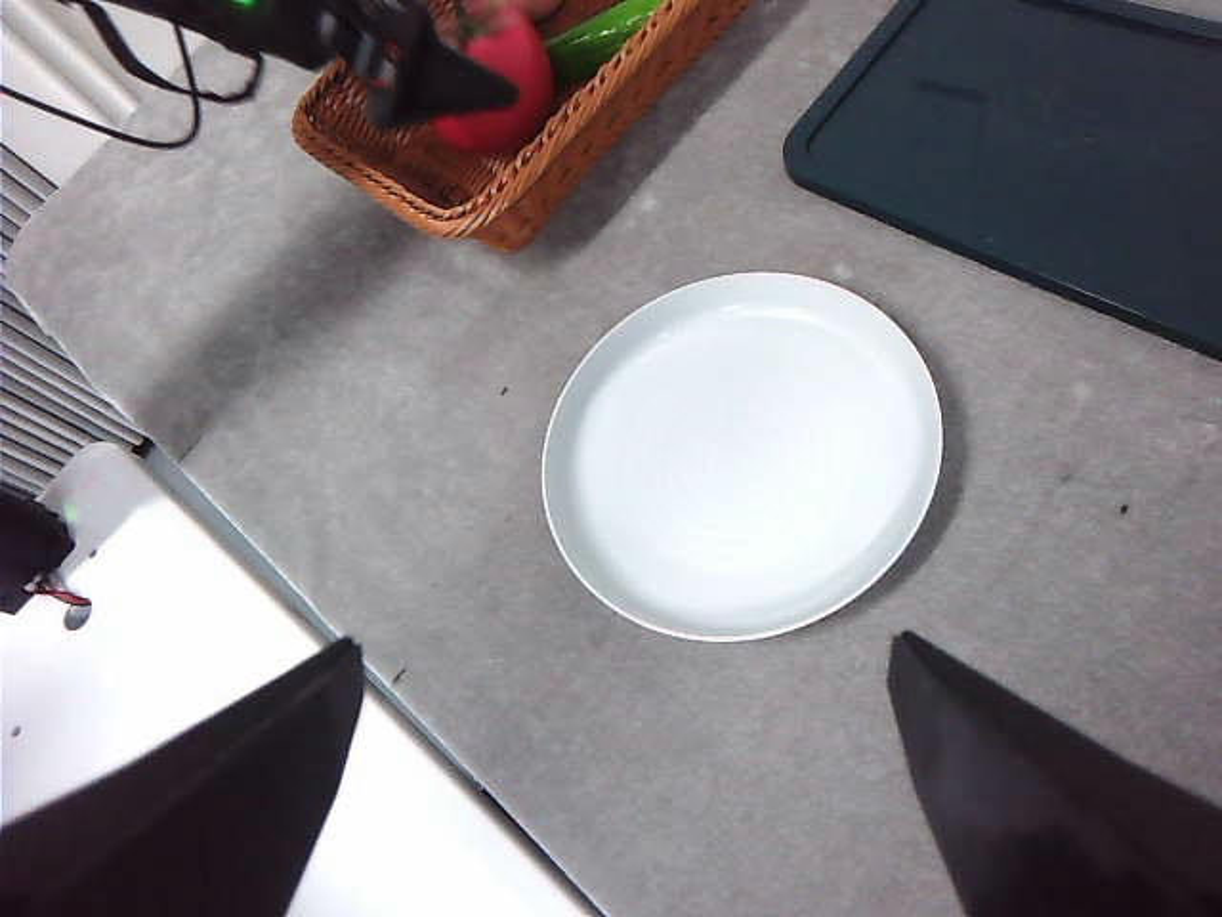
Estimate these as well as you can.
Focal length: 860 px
Q1. Does the plate at (x=745, y=440) fit in 14 in of space side to side? True or false?
A1. true

Q2. Need depth of the plate at (x=745, y=440) from the camera. No need to be exact.
A2. 16 in

